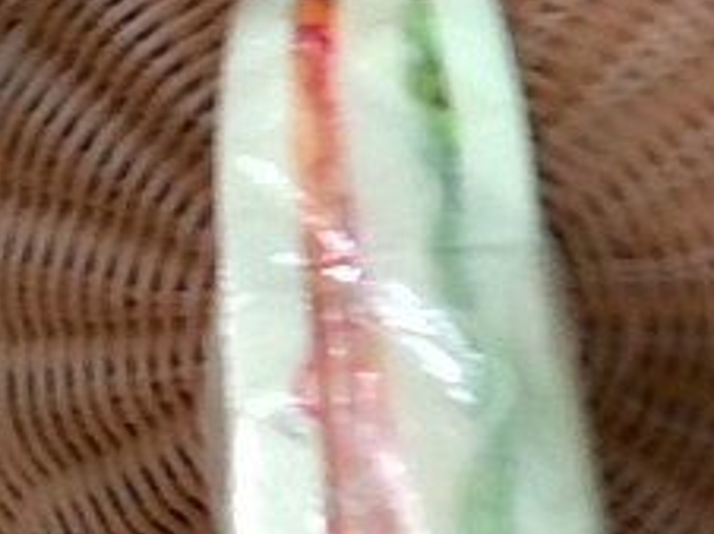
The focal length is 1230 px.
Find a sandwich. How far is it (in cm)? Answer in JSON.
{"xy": [409, 431], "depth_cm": 17.0}
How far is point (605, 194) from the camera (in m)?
0.246
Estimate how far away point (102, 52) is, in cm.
25.1
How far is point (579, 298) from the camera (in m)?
0.247
